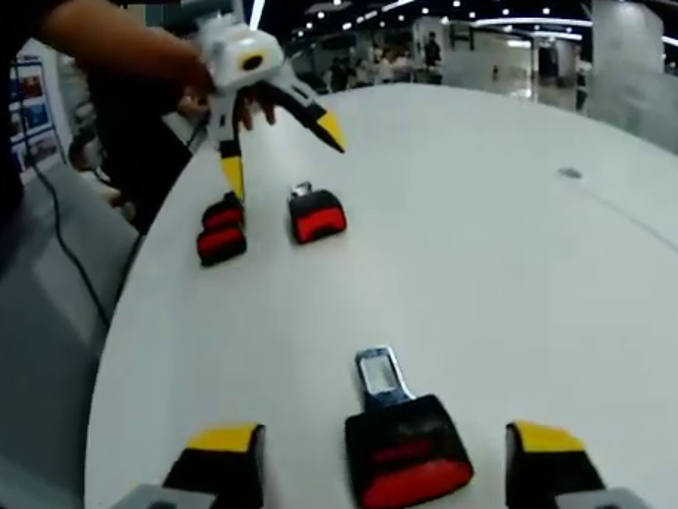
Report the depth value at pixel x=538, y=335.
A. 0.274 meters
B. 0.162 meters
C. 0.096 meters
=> B
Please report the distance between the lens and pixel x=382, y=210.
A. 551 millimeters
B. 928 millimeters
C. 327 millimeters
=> C
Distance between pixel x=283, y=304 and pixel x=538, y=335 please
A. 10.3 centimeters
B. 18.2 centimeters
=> B
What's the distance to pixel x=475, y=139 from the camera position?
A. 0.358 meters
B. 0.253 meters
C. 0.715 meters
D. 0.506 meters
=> D
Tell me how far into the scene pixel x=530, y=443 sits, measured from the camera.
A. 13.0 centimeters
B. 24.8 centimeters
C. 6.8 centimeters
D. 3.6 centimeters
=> C
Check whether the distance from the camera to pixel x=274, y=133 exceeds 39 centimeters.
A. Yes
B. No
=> A
